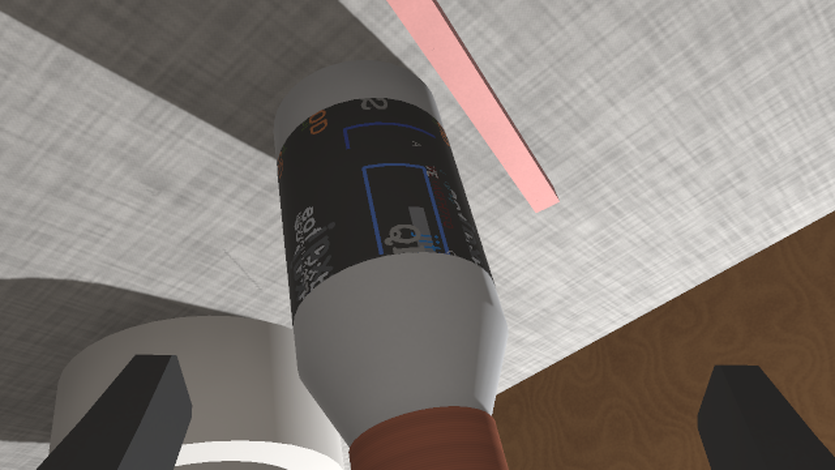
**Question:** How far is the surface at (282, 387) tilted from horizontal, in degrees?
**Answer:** 90°

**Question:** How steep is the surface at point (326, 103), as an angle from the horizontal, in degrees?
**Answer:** 89°

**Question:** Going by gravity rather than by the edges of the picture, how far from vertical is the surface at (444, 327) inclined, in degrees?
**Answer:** 26°

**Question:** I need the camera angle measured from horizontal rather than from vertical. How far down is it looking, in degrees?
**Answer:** 38°

